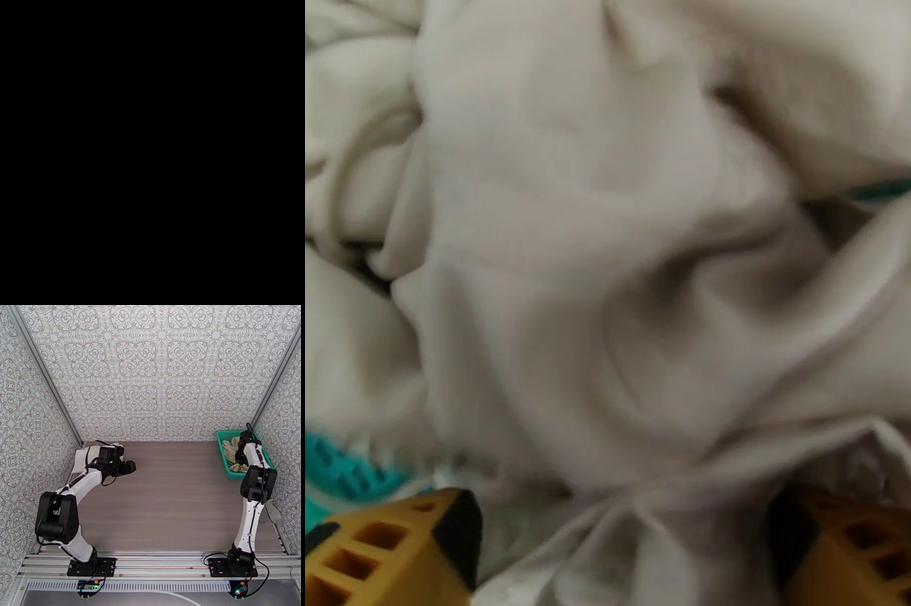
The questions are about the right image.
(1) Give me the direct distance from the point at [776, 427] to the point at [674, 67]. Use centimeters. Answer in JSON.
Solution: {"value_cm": 6.7}
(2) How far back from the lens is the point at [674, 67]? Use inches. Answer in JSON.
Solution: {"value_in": 2.6}
